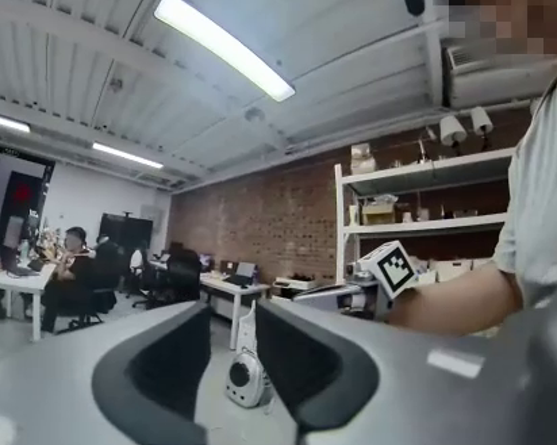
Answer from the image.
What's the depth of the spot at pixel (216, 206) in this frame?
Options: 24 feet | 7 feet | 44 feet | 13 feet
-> 13 feet
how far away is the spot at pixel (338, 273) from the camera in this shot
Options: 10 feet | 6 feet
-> 6 feet
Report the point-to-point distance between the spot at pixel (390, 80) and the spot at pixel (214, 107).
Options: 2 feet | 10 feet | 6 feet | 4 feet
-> 6 feet
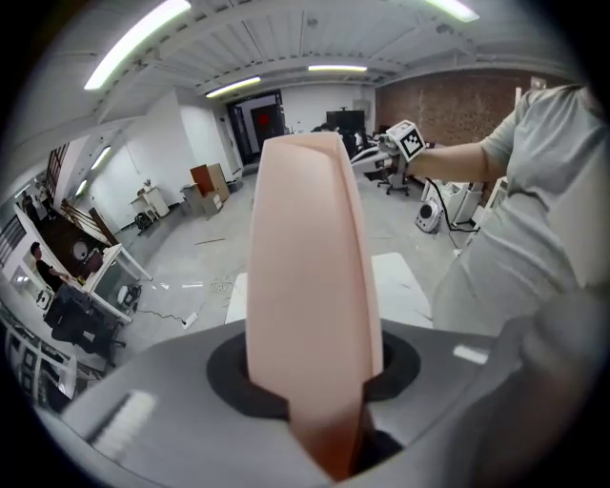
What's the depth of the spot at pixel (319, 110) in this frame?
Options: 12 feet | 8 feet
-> 12 feet
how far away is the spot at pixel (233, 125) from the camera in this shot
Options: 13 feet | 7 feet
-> 13 feet
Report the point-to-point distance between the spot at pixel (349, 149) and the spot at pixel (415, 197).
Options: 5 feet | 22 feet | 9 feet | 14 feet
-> 5 feet
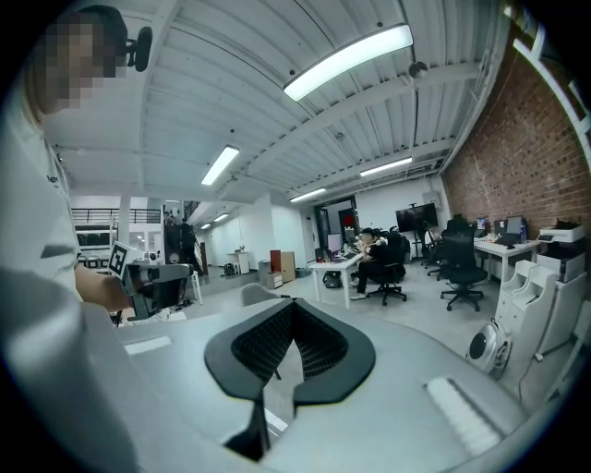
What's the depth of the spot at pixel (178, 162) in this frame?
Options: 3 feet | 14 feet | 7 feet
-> 7 feet
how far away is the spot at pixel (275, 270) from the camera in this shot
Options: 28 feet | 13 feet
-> 13 feet
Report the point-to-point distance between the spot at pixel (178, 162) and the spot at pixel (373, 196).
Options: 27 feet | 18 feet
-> 18 feet
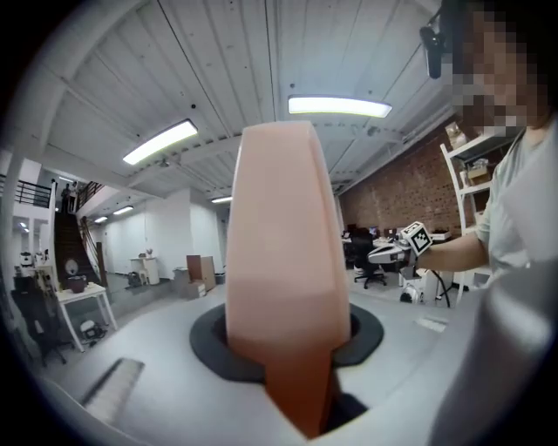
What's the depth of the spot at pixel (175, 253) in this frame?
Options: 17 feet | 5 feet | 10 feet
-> 10 feet
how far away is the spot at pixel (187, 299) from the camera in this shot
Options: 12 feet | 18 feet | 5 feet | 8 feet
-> 8 feet
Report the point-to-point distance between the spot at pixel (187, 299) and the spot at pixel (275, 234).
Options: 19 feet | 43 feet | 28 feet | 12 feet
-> 12 feet
